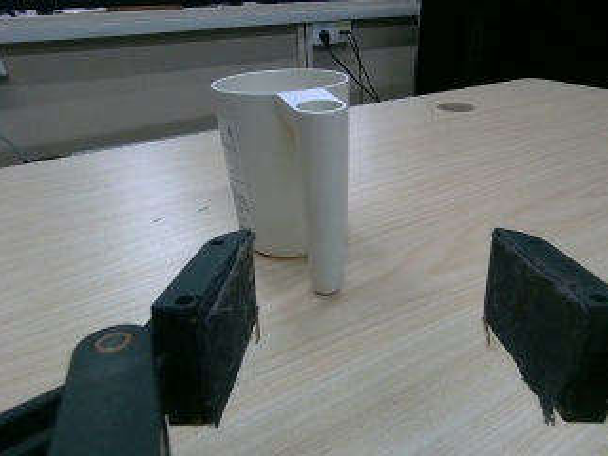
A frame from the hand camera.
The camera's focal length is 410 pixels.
[request] Depth estimate for the mug near column 270, row 171, please.
[reply] 23 centimeters
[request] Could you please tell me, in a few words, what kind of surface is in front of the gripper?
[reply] A light wood-grain tabletop
[request] Is the separation between pixel column 128, row 132 and the camera under 400 centimeters? Reply YES or NO.
[reply] YES
[request] How far off is pixel column 314, row 312 from whoever took this picture?
[reply] 21 centimeters
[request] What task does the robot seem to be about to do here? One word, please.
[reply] Grasping
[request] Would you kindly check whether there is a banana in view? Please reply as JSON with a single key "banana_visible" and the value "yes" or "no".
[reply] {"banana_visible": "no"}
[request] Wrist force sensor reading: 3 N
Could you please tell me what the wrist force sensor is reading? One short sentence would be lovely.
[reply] The wrist force sensor is reading 3 N.
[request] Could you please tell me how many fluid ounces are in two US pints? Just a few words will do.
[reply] 32 US fluid ounces
